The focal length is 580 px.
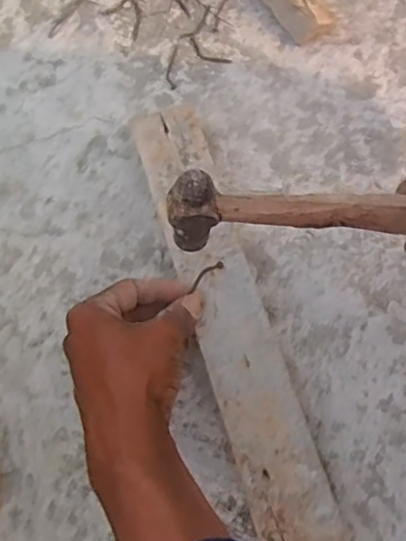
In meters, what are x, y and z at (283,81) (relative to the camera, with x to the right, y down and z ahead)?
(0.073, -0.173, 0.519)

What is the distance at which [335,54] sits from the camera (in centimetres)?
51.9

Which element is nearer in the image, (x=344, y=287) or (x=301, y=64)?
(x=344, y=287)

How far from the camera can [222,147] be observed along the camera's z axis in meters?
0.499

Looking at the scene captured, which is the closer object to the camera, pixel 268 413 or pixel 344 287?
pixel 268 413

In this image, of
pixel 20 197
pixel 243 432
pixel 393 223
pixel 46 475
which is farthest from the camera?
pixel 20 197

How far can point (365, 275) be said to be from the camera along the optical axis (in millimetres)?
472

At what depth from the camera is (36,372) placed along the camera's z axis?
0.472 m

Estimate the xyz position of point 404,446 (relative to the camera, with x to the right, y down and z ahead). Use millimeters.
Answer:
(148, 128, 438)

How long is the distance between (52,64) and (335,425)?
399mm

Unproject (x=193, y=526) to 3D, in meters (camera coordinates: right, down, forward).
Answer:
(-0.004, 0.122, 0.291)

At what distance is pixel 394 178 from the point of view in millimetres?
487

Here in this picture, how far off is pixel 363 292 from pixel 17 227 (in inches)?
11.49

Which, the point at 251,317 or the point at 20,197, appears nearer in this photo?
the point at 251,317

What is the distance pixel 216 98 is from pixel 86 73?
123 millimetres

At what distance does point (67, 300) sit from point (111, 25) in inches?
10.38

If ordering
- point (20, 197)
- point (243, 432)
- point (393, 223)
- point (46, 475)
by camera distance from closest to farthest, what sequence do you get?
point (393, 223) < point (243, 432) < point (46, 475) < point (20, 197)

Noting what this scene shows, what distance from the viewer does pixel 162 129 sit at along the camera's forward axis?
0.466 metres

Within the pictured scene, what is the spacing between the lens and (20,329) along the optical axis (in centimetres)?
47.9

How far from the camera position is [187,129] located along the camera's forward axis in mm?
463

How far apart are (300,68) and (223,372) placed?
11.33 inches

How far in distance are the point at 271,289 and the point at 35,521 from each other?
0.809 feet

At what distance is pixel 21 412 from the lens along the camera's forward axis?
0.464 m
